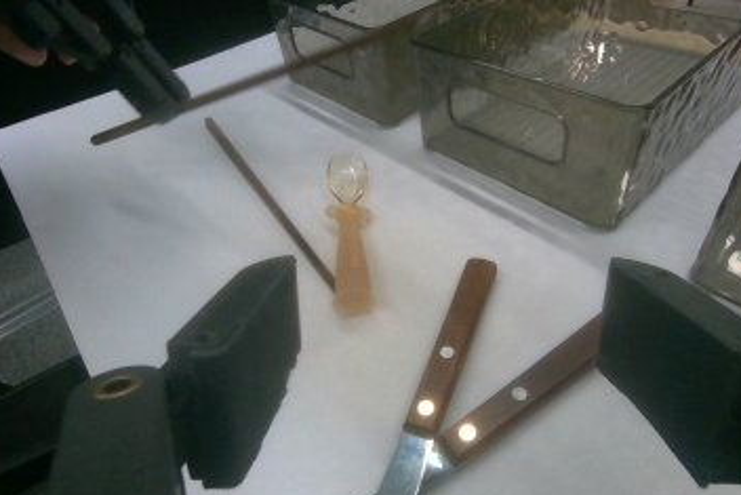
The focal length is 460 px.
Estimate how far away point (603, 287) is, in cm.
23.1
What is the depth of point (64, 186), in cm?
34.6
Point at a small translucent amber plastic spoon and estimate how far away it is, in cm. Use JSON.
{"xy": [350, 270], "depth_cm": 24.4}
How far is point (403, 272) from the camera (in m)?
0.251
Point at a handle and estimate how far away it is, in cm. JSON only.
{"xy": [447, 359], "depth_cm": 19.8}
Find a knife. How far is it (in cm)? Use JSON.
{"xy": [401, 485], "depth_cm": 16.6}
